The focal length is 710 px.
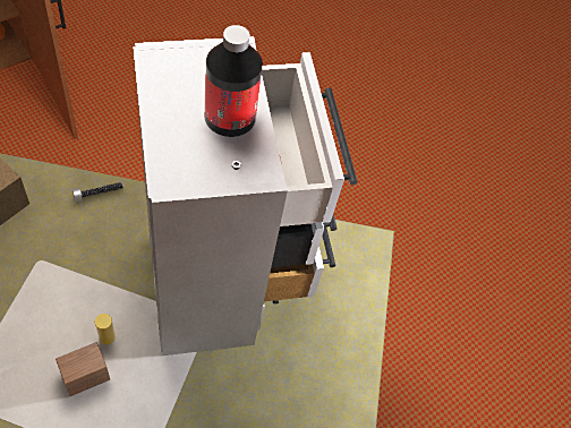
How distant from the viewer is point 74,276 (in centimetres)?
134.1

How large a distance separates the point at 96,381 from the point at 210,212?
491 millimetres

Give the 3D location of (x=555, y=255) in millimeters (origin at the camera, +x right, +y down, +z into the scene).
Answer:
(860, 133, 2324)

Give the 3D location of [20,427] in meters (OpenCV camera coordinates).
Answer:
(-0.448, 0.362, 1.181)

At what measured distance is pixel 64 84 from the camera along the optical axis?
6.960ft

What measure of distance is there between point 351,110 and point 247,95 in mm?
1727

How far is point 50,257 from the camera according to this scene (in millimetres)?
1358

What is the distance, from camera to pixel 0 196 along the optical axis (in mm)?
1324

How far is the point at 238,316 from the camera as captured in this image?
1.19 meters

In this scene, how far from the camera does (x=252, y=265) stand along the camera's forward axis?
1041mm

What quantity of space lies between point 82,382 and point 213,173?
51.8 centimetres

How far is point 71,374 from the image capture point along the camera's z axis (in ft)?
3.85

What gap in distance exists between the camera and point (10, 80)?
2447mm

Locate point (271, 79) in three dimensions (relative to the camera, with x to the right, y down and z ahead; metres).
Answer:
(-0.022, -0.199, 1.062)

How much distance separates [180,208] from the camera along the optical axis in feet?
2.88
